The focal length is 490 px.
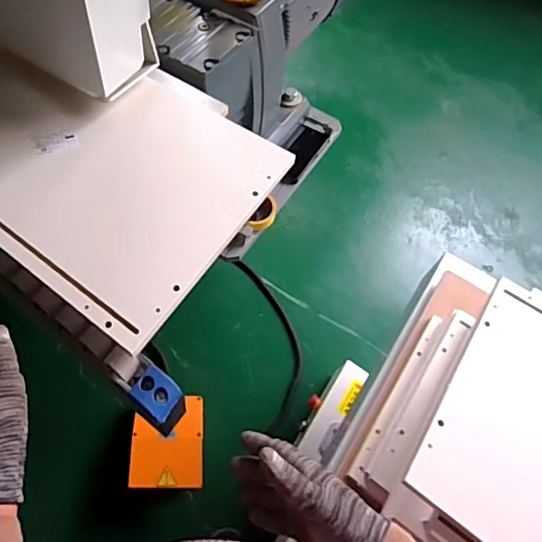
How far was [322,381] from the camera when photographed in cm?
150.1

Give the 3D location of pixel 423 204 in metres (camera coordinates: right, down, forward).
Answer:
(0.542, -0.253, 1.851)

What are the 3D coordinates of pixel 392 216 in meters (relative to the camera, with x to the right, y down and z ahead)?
(0.425, -0.209, 1.816)

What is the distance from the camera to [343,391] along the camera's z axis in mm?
1367

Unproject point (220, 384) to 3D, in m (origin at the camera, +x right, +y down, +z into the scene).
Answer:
(-0.148, 0.303, 1.398)

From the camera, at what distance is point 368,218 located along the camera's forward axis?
1.789m

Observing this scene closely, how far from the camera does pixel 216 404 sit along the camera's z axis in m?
1.389

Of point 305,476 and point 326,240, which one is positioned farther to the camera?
point 326,240

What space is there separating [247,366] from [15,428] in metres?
1.053

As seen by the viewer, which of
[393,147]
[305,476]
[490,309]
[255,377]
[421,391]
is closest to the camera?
[305,476]

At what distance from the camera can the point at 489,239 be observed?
1826mm

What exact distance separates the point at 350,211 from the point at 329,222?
0.089m

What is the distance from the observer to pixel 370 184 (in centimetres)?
182.4

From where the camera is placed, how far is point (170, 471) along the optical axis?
123.1 centimetres

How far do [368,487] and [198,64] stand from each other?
0.695m

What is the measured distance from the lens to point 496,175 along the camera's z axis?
1946 millimetres

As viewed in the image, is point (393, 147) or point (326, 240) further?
point (393, 147)

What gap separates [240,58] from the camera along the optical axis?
79.5cm

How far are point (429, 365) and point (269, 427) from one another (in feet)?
2.121

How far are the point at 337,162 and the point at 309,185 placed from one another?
0.480 ft

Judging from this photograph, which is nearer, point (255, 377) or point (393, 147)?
point (255, 377)

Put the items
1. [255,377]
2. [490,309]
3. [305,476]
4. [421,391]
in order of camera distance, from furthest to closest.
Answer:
1. [255,377]
2. [421,391]
3. [490,309]
4. [305,476]

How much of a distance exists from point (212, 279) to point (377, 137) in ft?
3.069
